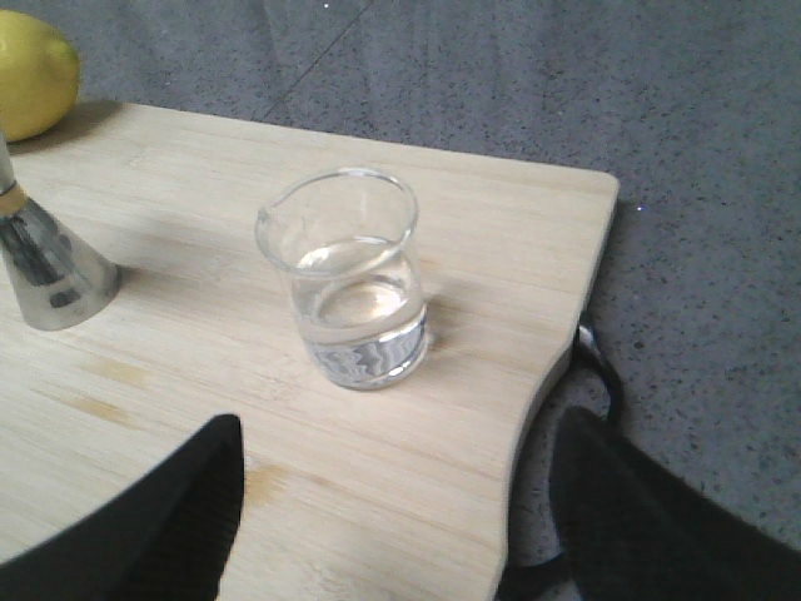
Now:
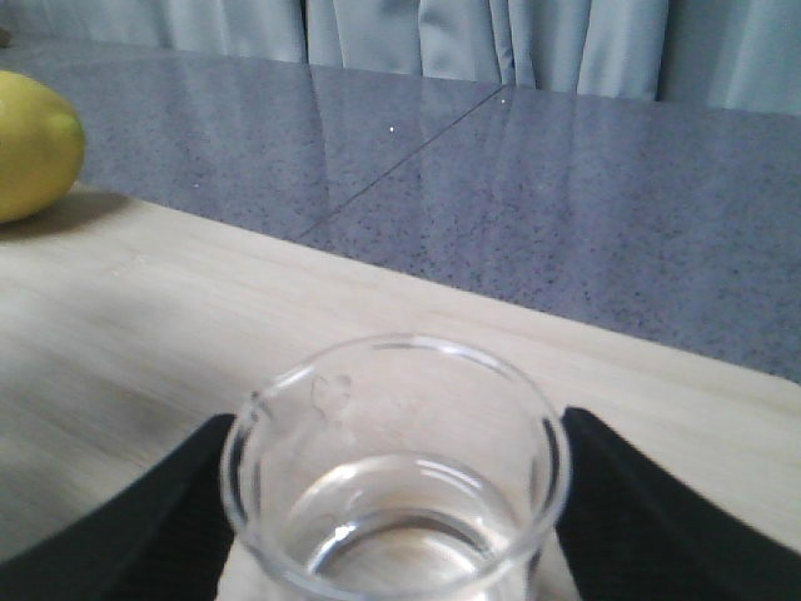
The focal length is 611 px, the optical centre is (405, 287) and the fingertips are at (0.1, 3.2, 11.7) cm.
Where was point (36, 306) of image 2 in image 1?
[83, 195]
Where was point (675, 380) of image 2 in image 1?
[530, 184]
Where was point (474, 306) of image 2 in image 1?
[399, 152]
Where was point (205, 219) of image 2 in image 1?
[185, 112]
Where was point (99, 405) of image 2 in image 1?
[160, 253]
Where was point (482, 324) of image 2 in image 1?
[405, 166]
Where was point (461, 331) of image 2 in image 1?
[391, 171]
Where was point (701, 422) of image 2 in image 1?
[542, 206]
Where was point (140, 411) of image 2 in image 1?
[185, 251]
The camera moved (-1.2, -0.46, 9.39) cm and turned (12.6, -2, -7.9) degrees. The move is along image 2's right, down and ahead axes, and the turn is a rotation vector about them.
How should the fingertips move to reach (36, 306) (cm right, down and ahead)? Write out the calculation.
Same point in image 1: (83, 195)
Lens distortion: small
Corrected for the turn = (83, 195) rotated by (-12.6, 2, 7.9) degrees = (121, 290)
Parallax in x = 121 − 36 = 85 px
Pixels from centre = 121 − 405 = -284 px
Depth = (focal length × move right − pixels from centre × move ahead) / parallax = (611 × (-1.2) − (-284) × 9.39) / 85 = (-733.2 − (-2666.76)) / 85 = 1933.56 / 85 = 22.7 cm
Right of the camera ≈ -13.5 cm
Down from the camera ≈ 0.7 cm
From the fingertips = (right, down, depth) − fingertips = (-13.5, 0.7, 22.7) − (0.1, 3.2, 11.7) = (-13.6, -2.5, 11.0) cm
Between the fingers? no
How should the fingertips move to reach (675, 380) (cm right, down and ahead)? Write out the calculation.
Same point in image 1: (530, 184)
Lens distortion: small
Corrected for the turn = (530, 184) rotated by (-12.6, 2, 7.9) degrees = (555, 338)
Parallax in x = 555 − 675 = -120 px
Pixels from centre = 555 − 405 = 150 px
Depth = (focal length × move right − pixels from centre × move ahead) / parallax = (611 × (-1.2) − 150 × 9.39) / (-120) = (-733.2 − 1408.5) / (-120) = -2141.7 / (-120) = 17.8 cm
Right of the camera = (x − centre x) × depth / focal length = (675 − 405) × 17.8 / 611 = 7.9 cm
Down from the camera = (y − centre y) × depth / focal length = (380 − 287) × 17.8 / 611 = 2.7 cm
From the fingertips = (right, down, depth) − fingertips = (7.9, 2.7, 17.8) − (0.1, 3.2, 11.7) = (7.8, -0.5, 6.1) cm
Between the fingers? no
